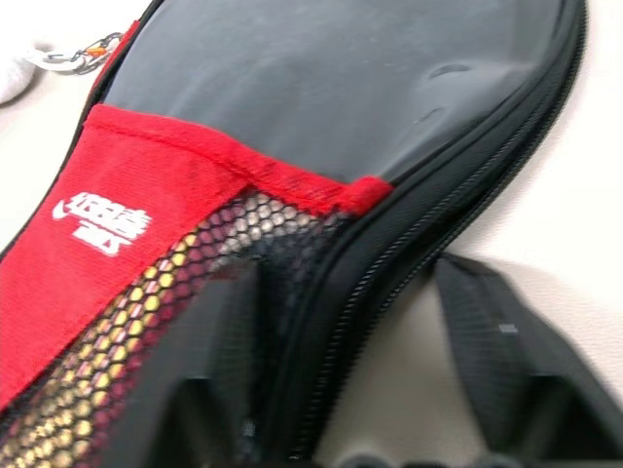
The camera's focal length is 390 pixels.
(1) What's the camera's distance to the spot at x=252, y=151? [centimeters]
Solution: 11.3 cm.
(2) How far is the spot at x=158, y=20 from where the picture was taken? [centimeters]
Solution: 14.8 cm.
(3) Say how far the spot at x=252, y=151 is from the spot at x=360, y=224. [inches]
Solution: 1.7 in.
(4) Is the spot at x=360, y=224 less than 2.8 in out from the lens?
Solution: No.
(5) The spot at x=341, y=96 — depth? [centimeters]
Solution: 11.4 cm.
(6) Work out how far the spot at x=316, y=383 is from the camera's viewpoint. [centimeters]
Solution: 8.4 cm.
